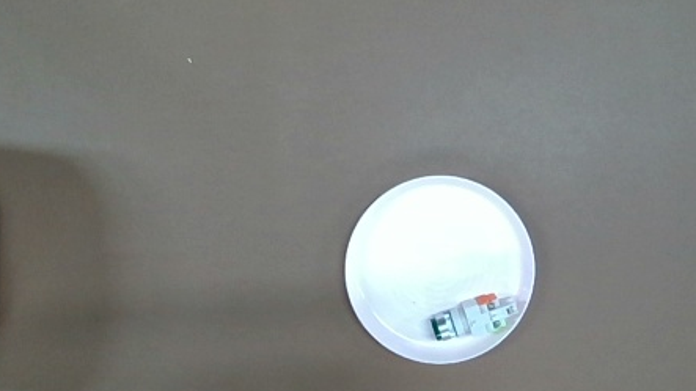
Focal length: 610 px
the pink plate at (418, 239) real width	18.6 centimetres
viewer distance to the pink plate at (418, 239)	59.9 centimetres
